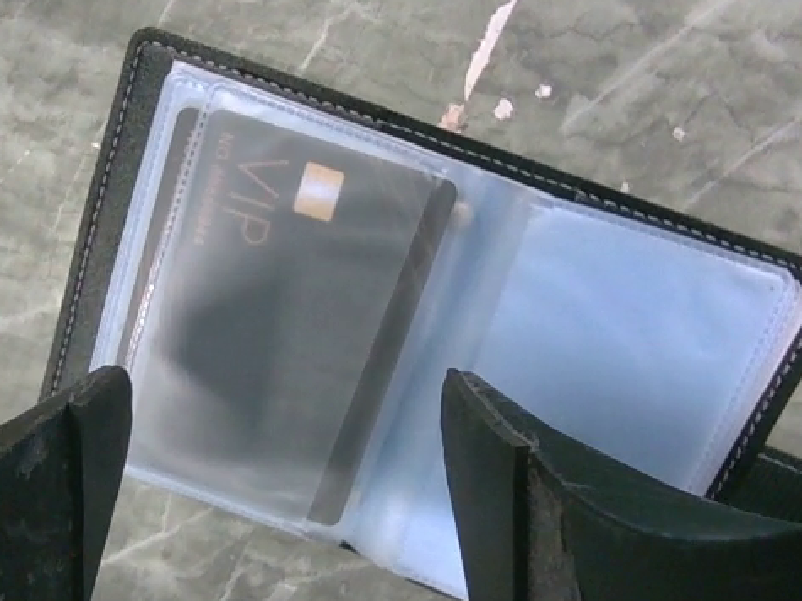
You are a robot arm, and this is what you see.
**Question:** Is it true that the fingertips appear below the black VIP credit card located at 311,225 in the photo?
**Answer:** yes

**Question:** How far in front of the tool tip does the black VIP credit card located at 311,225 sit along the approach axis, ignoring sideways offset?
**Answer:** 3.2 cm

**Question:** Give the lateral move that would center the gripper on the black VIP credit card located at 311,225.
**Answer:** 0.5 cm right

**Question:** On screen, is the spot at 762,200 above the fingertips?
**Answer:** yes

